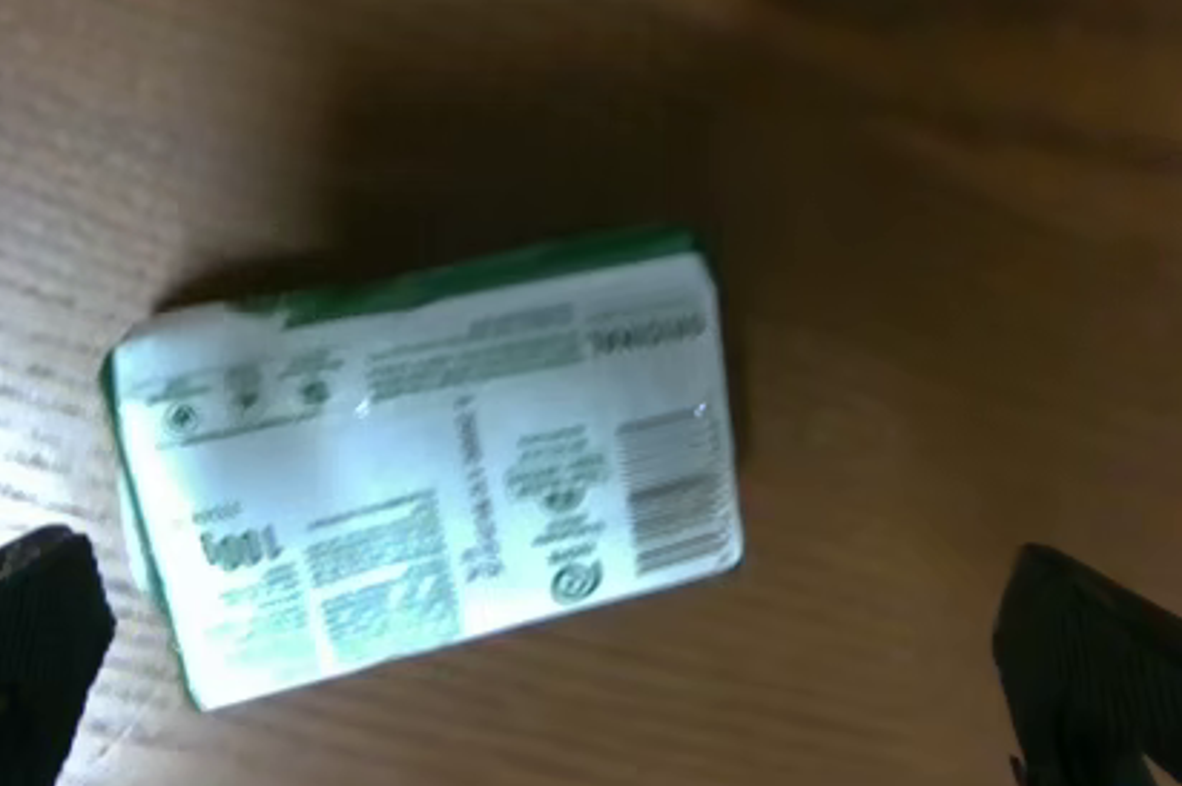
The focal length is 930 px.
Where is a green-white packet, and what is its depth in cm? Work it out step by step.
Position in the image: (426, 466)
Endpoints: (121, 522), (732, 414)
Size in the image = sqrt((732 - 121)^2 + (522 - 414)^2) = 620 px
Real size ≈ 8.9 cm
Distance from the camera = focal length * real size / size in the image = 930 * 8.9 / 620 = 13.3 cm
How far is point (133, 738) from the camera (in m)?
0.160
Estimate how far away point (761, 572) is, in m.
0.182
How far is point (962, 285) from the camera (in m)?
0.180
